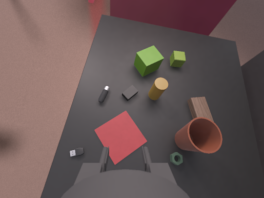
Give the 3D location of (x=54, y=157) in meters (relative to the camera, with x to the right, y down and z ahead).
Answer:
(-0.180, 0.136, 0.320)

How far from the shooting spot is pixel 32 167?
1034 mm

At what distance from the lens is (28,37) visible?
1.489m

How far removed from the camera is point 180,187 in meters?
0.336

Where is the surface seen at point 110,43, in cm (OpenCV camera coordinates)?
(-7.5, -18.9, 47.7)

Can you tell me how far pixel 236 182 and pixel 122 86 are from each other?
0.380 meters

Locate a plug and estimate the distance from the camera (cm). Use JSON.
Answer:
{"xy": [103, 94], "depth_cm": 38.2}

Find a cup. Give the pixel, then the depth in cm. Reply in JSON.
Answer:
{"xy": [199, 136], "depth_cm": 35.9}

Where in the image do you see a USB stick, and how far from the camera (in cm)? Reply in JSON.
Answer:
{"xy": [77, 152], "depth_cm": 32.3}

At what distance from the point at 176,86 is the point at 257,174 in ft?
0.991

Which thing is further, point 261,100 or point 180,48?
point 261,100

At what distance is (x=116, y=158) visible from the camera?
1.106 ft

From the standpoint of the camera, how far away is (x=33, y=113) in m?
1.188

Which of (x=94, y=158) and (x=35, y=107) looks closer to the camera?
(x=94, y=158)

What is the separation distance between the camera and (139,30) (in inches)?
20.43

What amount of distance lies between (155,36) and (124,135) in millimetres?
372

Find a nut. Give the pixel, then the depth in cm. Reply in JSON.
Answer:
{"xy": [179, 157], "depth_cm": 35.4}

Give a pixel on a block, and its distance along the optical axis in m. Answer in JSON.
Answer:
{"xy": [129, 92], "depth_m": 0.397}

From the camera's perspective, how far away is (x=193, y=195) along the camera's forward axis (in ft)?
1.091

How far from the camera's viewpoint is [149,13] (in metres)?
0.715

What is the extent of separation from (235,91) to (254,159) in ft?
0.663

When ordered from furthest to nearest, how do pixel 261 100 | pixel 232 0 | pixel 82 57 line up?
1. pixel 82 57
2. pixel 232 0
3. pixel 261 100

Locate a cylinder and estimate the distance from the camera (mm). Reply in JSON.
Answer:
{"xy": [158, 88], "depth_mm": 354}
